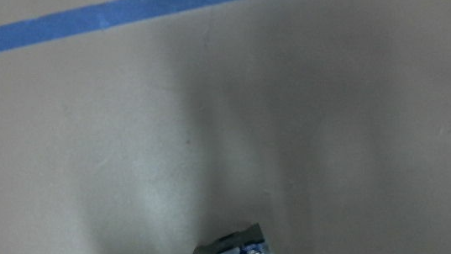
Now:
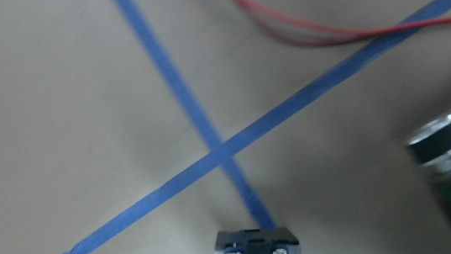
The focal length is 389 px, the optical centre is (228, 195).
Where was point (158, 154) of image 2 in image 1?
out of view
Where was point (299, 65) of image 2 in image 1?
out of view
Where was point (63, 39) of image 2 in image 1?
out of view
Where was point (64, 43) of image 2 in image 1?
out of view
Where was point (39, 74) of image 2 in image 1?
out of view
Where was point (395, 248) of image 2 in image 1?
out of view
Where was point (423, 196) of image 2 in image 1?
out of view
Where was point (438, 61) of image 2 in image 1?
out of view
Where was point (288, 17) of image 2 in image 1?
out of view
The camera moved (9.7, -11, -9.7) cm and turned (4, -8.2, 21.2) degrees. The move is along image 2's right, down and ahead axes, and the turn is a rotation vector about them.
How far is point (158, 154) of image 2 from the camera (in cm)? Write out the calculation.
Match in image 1: out of view, so can't triangulate
Depth: about 25.0 cm
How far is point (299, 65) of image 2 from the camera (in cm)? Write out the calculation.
Match in image 1: out of view, so can't triangulate
Depth: about 23.7 cm
